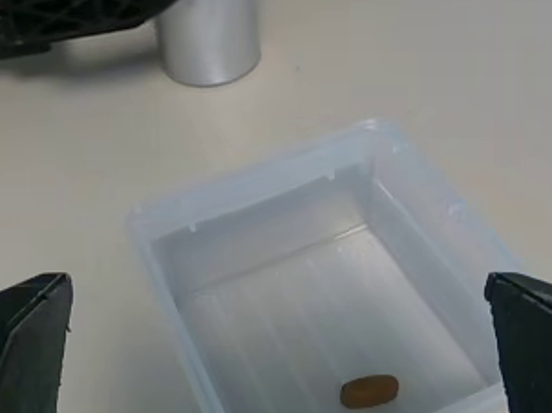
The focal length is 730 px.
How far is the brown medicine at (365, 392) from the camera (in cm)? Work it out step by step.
True size ≈ 2.0 cm
Edge pixels: (341, 396), (399, 387)
Size in pixels = √((399 - 341)² + (396 - 387)²) = 59 px
Distance from the camera = focal length × true size / size in pixels = 730 × 2.0 / 59 = 24.7 cm
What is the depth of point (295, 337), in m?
0.269
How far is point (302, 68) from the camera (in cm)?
37.9
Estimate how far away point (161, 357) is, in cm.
26.7
